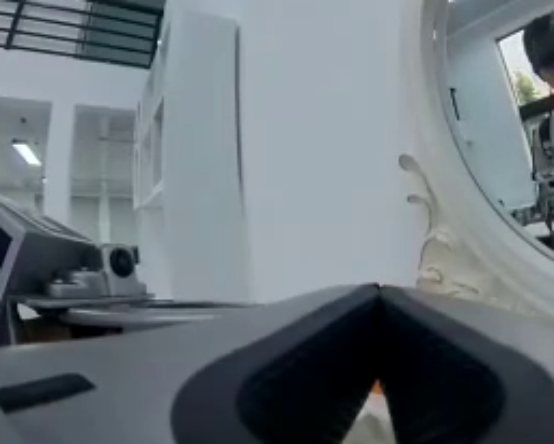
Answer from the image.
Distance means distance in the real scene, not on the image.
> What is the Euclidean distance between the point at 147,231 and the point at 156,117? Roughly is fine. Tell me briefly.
Around 0.6 m.
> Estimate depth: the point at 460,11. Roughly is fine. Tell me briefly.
0.3 m, roughly.
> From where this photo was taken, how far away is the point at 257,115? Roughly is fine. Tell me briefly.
Its depth is about 0.9 m.
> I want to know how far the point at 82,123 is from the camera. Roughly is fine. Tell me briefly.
Around 3.3 m.
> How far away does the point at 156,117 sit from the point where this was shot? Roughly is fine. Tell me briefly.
It's about 1.2 m away.
